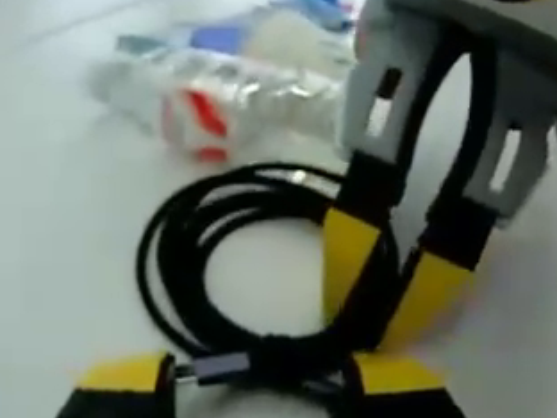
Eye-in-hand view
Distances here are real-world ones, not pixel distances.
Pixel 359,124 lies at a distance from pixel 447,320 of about 0.096 meters.
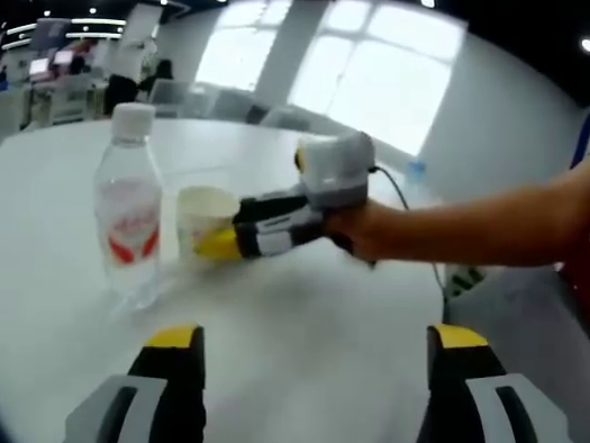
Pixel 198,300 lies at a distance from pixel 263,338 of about 0.077 meters.
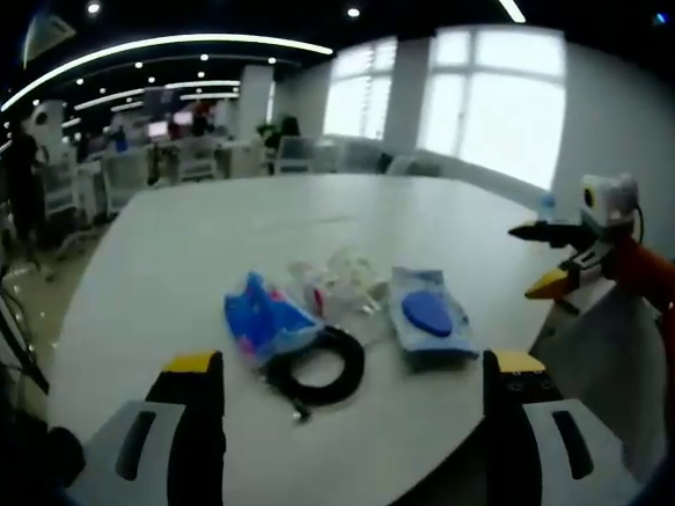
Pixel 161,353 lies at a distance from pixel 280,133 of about 3.103 meters.
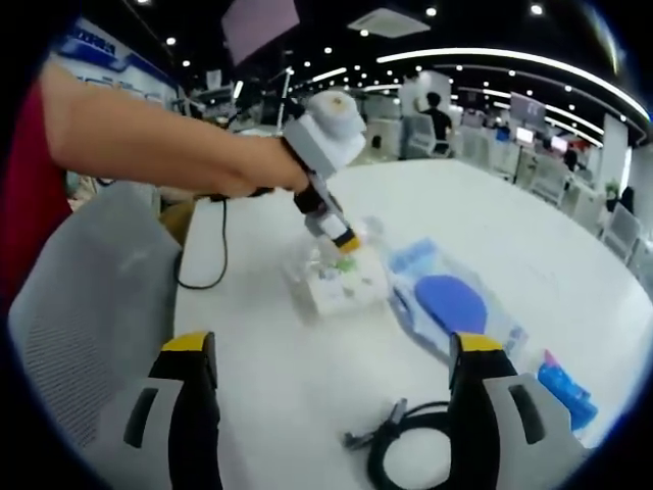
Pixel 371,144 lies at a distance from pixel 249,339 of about 5.286 meters.
